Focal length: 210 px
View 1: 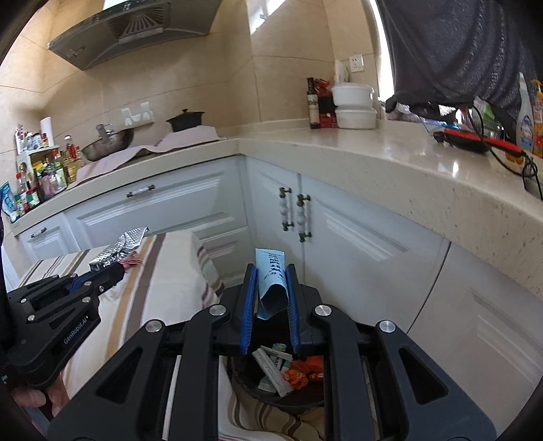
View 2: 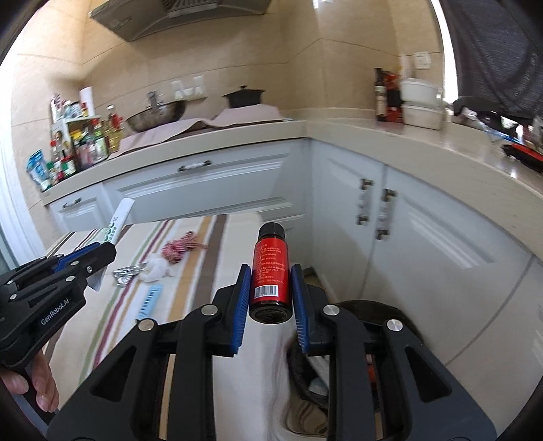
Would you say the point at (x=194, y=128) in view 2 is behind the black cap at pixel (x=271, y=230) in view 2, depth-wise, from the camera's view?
Yes

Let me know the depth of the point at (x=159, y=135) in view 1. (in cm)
106.8 cm

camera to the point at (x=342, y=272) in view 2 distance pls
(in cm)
68.0 cm

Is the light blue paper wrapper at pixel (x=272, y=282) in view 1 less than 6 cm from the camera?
No

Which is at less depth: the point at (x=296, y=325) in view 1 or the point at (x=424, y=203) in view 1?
The point at (x=296, y=325) in view 1

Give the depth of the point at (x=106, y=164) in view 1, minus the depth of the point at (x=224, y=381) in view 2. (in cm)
48.3 cm

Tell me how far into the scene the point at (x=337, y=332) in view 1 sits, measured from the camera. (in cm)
6.4 cm

